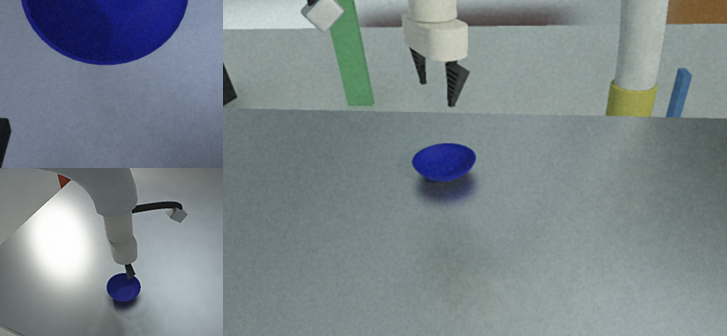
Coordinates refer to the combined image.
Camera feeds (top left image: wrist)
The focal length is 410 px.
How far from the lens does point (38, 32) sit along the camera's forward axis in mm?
237

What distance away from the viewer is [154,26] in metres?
0.245

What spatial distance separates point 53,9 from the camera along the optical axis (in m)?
0.242

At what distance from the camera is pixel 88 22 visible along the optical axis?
9.97 inches

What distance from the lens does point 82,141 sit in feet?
1.080

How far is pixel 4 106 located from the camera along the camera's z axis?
305mm

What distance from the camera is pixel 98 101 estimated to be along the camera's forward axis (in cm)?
30.2

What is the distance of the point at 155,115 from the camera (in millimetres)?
312

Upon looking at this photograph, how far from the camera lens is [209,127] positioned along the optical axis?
32.1 centimetres
